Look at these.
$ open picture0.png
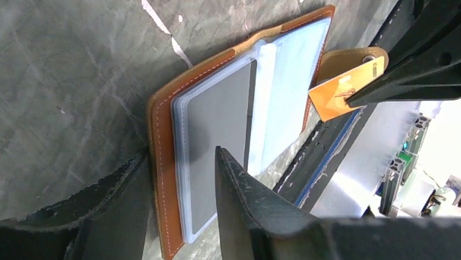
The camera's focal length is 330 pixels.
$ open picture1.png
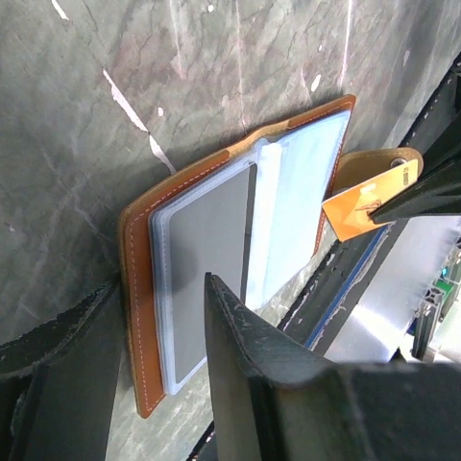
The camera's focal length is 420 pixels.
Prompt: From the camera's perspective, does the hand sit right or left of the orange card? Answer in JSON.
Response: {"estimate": "left"}

